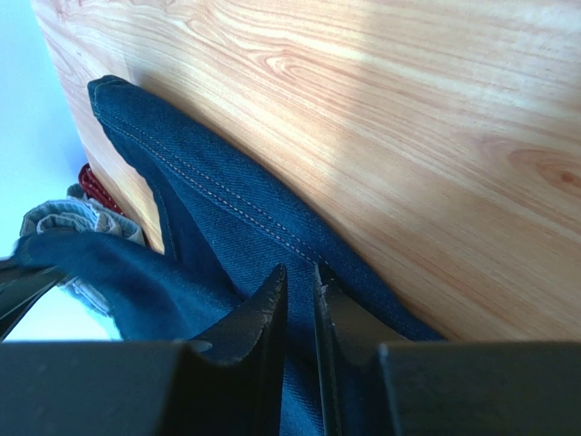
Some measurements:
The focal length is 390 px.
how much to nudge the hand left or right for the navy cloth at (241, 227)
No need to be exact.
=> 0.03 m left
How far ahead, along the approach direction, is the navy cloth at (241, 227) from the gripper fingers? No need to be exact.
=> roughly 0.02 m
